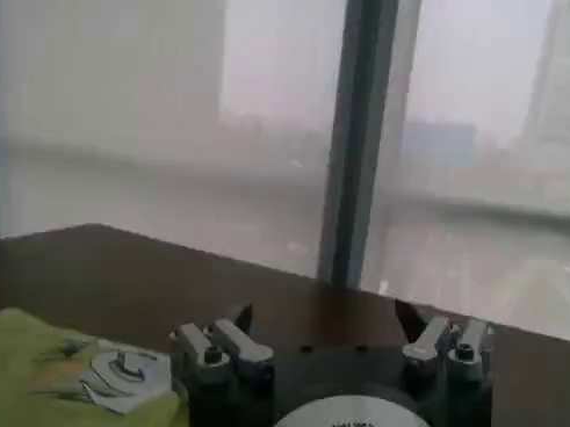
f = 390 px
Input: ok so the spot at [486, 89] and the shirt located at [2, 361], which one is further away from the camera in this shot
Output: spot at [486, 89]
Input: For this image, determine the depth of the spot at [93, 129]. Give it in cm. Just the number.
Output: 107.4
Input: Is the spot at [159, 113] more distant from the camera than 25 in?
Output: Yes.
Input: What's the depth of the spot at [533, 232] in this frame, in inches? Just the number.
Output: 27.7
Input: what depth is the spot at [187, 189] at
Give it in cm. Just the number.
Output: 98.2
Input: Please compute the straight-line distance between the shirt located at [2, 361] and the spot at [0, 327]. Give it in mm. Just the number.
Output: 72
